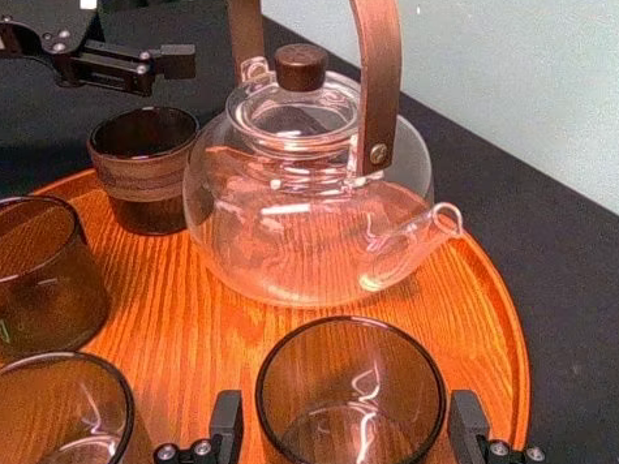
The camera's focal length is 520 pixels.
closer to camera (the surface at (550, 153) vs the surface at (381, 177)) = surface at (381, 177)
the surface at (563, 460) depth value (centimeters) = 21
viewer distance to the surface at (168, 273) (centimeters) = 31
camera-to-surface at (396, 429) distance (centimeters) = 22
